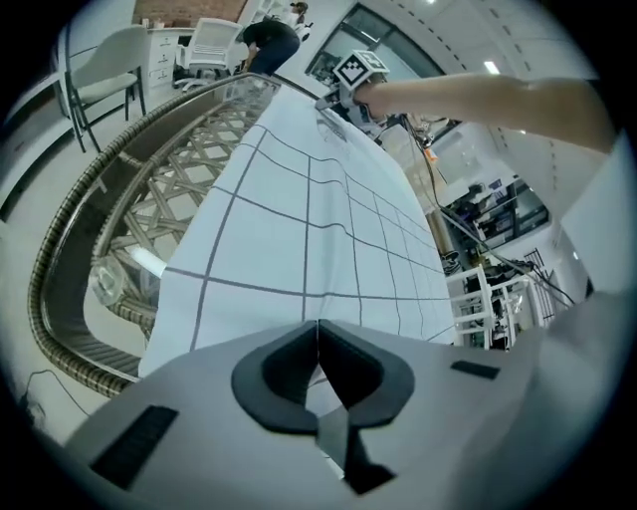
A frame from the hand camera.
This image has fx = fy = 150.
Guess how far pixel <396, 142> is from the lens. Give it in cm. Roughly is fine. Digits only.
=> 115
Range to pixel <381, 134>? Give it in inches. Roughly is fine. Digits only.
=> 59
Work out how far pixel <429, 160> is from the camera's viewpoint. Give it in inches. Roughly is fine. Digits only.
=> 43
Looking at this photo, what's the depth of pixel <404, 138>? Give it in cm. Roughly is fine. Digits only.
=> 106
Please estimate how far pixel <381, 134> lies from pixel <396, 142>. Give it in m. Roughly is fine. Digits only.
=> 0.53
